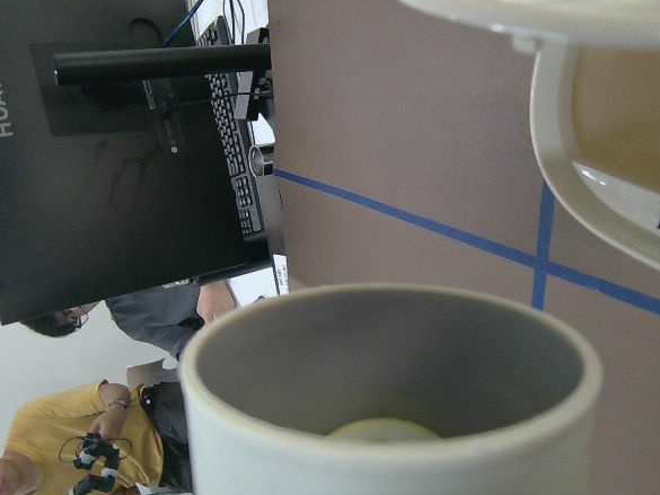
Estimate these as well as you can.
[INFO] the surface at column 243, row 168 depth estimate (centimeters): 92
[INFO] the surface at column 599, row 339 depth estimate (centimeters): 35
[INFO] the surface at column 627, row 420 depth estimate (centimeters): 34
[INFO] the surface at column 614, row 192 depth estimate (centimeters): 18
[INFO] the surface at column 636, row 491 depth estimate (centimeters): 35
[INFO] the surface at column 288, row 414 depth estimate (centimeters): 14
